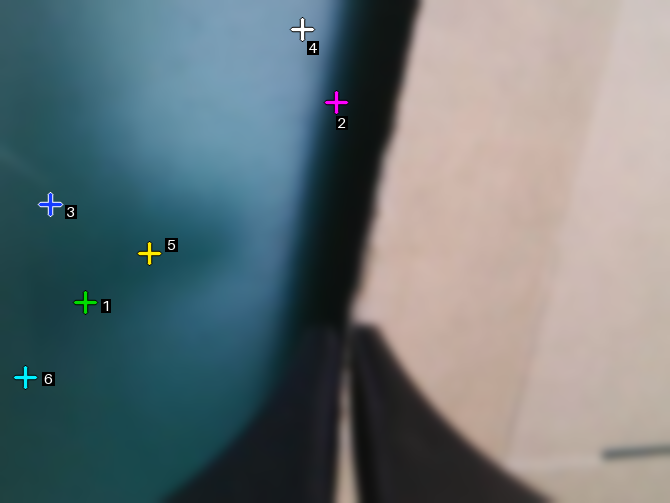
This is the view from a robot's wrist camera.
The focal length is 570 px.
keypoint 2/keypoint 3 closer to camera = Keypoint 3.
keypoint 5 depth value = 160 mm.
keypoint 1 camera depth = 157 mm.
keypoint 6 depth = 155 mm.
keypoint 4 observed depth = 162 mm.
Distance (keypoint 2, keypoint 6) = 115 mm.
